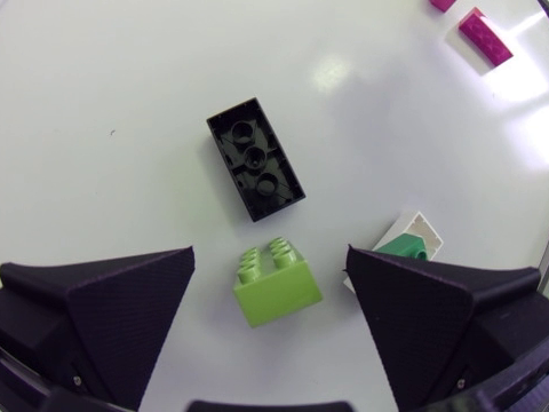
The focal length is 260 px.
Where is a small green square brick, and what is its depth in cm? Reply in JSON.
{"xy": [276, 287], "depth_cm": 9.5}
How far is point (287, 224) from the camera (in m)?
0.16
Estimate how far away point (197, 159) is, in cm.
16.1
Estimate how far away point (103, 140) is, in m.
0.16
